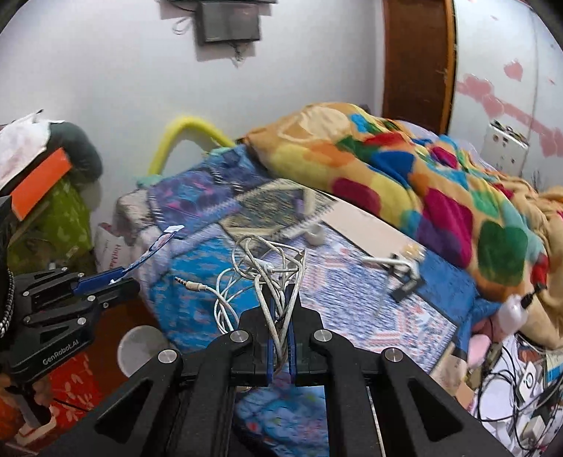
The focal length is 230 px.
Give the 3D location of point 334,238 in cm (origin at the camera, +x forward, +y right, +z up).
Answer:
(41.9, 9.9, -1.9)

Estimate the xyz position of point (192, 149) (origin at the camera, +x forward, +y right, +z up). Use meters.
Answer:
(1.233, -0.529, 0.476)

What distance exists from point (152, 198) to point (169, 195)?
48 millimetres

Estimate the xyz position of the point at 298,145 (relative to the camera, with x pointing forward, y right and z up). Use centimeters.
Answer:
(66.1, 5.3, 25.2)

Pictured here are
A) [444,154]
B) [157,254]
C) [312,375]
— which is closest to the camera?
[312,375]

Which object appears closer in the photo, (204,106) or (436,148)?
(436,148)

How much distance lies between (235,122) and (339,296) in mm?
1364

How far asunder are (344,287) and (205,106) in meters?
1.282

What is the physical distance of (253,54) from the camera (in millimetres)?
1163

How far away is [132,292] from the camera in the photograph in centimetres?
15.7

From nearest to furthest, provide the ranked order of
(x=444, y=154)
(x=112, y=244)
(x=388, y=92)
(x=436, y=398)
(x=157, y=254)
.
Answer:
1. (x=436, y=398)
2. (x=157, y=254)
3. (x=444, y=154)
4. (x=112, y=244)
5. (x=388, y=92)

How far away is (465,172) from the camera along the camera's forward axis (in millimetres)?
465

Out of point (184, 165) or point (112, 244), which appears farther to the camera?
point (184, 165)

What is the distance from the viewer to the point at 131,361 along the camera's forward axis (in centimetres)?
51.3

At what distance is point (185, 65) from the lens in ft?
3.070

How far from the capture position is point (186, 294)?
1.188ft

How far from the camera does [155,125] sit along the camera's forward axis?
100.3 cm

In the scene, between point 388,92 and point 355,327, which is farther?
point 388,92

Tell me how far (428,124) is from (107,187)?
298.4 centimetres

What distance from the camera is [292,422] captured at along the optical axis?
22.3cm

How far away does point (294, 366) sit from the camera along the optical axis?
68 mm

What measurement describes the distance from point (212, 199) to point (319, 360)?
494 millimetres

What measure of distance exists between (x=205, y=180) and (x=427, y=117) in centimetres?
259.4
